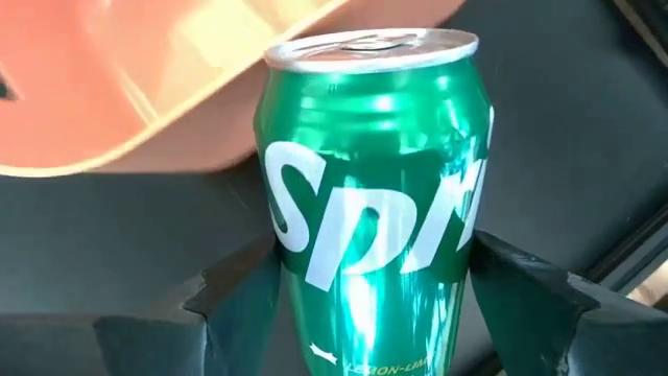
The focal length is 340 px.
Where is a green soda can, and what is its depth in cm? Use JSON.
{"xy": [374, 114], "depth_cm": 6.9}
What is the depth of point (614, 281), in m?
0.234
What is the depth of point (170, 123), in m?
0.104
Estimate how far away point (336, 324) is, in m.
0.087
